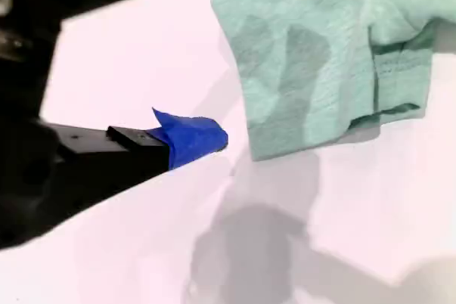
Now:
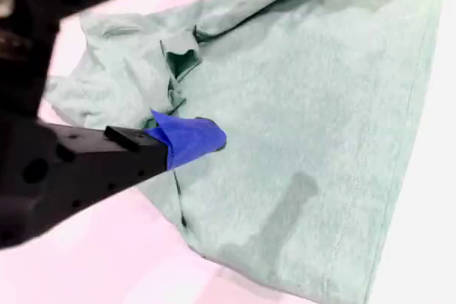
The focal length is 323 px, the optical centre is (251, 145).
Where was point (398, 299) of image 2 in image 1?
out of view
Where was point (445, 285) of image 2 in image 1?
out of view
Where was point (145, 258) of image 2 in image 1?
out of view
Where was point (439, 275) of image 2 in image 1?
out of view
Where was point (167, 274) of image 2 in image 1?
out of view
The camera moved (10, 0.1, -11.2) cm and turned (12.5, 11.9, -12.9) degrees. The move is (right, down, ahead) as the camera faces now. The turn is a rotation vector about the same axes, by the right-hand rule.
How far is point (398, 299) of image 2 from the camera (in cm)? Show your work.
In image 1: out of view, so can't triangulate
Depth by eye ≈ 12.7 cm
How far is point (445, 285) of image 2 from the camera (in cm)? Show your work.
In image 1: out of view, so can't triangulate
Depth by eye ≈ 12.3 cm
